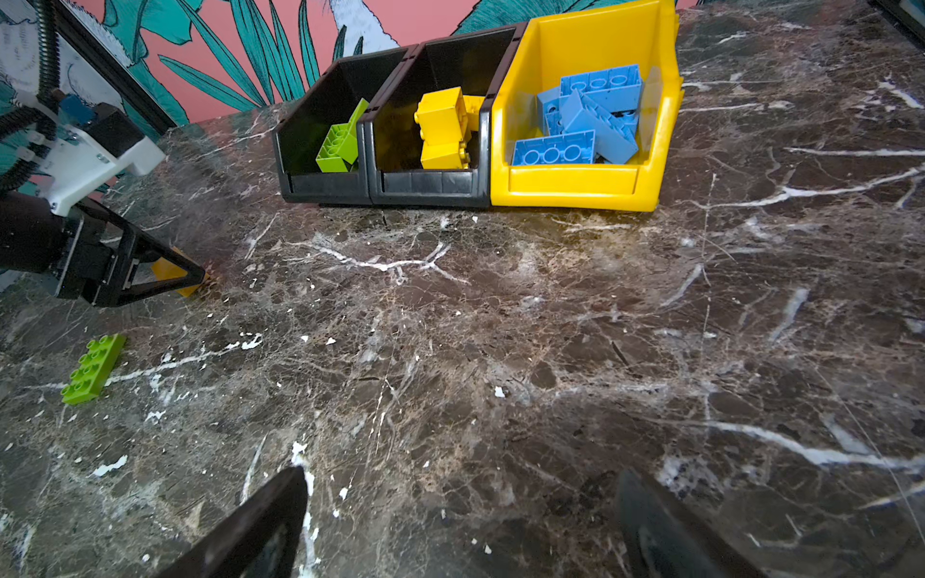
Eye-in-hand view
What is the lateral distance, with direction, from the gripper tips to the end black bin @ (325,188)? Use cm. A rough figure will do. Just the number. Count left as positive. +13
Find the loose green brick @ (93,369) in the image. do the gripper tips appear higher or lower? lower
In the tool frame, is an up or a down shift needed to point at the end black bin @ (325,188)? up
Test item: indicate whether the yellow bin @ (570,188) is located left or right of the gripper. right
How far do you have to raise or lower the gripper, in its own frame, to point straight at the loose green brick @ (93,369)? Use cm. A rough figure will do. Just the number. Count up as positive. -11
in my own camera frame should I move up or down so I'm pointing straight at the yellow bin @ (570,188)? up
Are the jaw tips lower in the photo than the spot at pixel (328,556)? no
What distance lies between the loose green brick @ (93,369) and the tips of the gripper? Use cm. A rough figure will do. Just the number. 42
